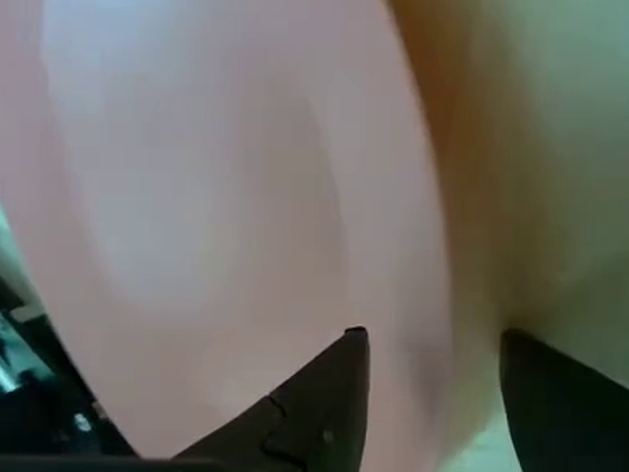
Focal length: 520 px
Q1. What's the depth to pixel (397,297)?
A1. 11.3 centimeters

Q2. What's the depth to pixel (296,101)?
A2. 12.5 centimeters

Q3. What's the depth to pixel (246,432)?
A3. 6.4 centimeters

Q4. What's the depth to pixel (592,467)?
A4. 6.2 centimeters

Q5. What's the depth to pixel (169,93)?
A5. 16.2 centimeters

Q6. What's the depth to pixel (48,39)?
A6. 20.7 centimeters

